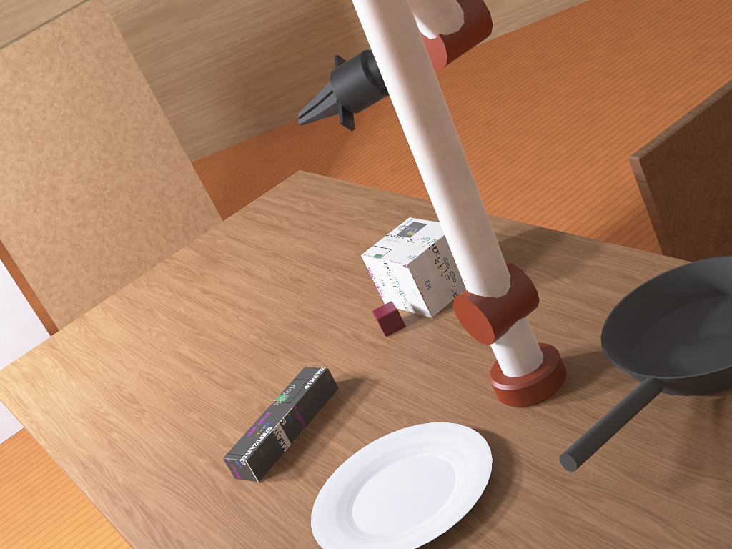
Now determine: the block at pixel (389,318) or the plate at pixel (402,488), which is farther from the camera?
The block

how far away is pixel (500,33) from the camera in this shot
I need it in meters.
4.81 m

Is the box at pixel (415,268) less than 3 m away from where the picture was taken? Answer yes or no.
Yes

